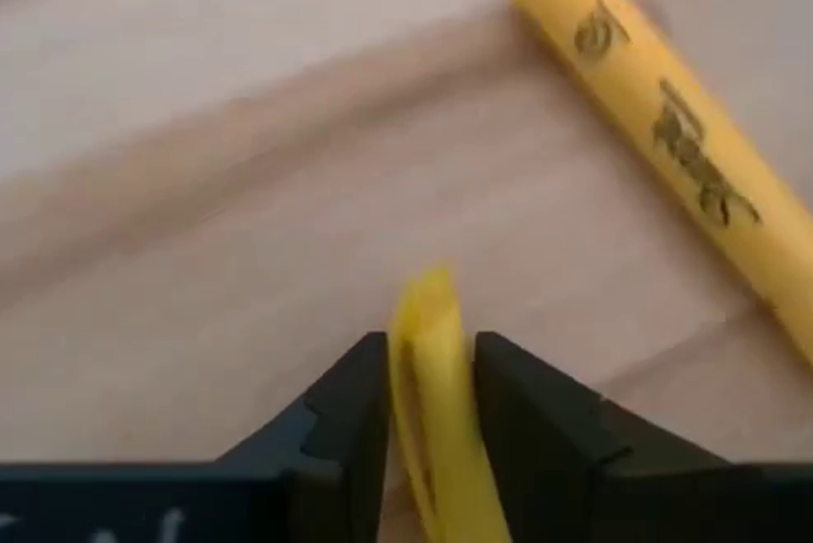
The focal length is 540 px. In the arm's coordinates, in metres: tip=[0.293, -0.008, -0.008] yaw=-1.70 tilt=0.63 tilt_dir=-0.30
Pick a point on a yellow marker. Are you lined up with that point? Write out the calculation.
Yellow marker: at (429, 398)
Spot straight below the gripper: (436, 360)
Gap right in the picture: about -0.003 m
Gap up in the picture: about -0.008 m
Picture right, in the arm's axes = (cos(yaw), sin(yaw)) = (cos(-1.70), sin(-1.70)) = (-0.129, -0.992)
Picture up, in the arm's axes = (-sin(yaw), cos(yaw)) = (0.992, -0.129)
Move = gap right * picture right + gap up * picture up = -0.003 * (-0.129, -0.992) + (-0.008) * (0.992, -0.129) = (-0.008, 0.004) m
Goal = tip + move = (0.293, -0.008) + (-0.008, 0.004) = (0.285, -0.004) m
Distance to move = sqrt((-0.008)^2 + 0.004^2) = 0.009 m
Lined up (within 0.02 m)? 0.009 < 0.02, so yes
